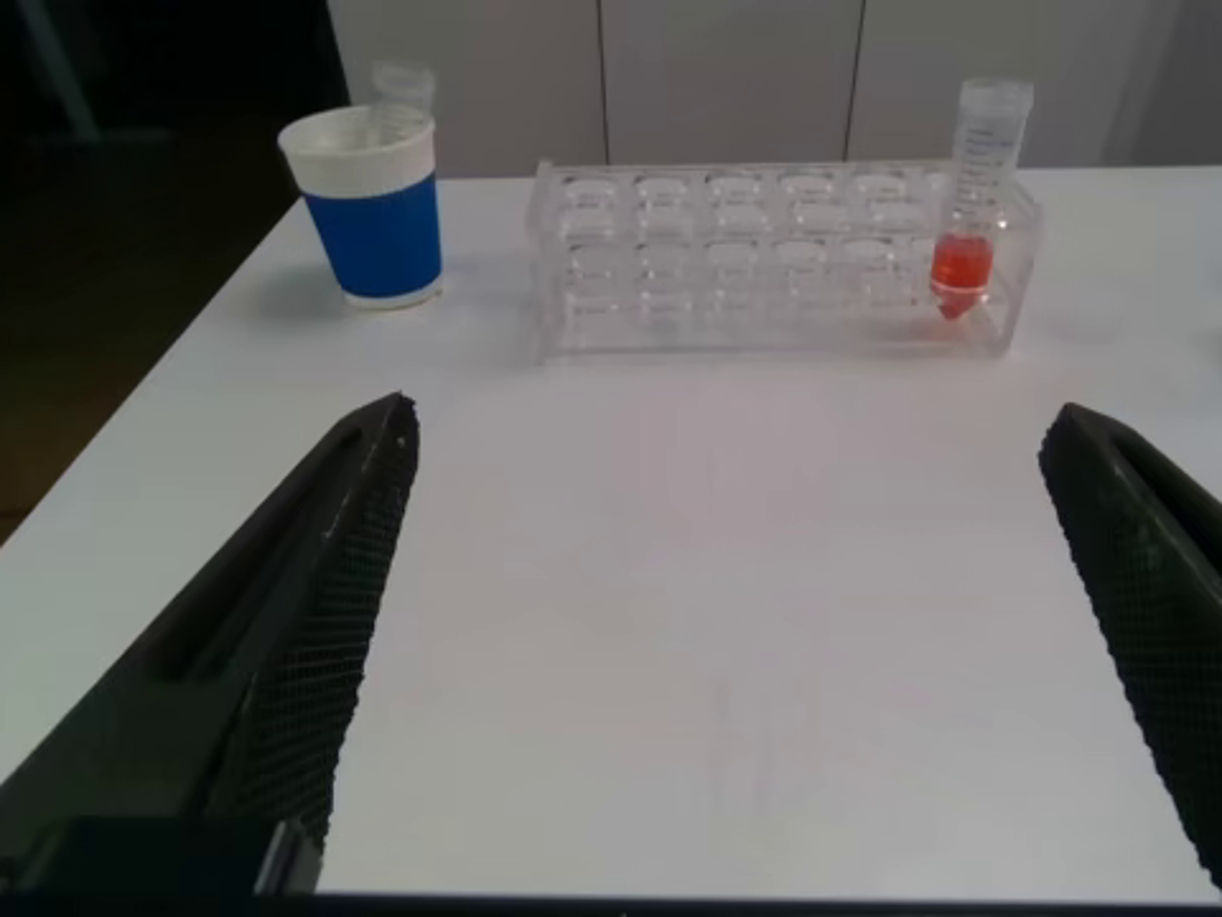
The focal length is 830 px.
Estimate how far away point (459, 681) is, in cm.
27.1
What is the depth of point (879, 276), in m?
0.402
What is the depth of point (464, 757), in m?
0.250
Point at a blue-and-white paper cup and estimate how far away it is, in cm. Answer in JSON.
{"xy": [365, 182], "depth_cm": 40.9}
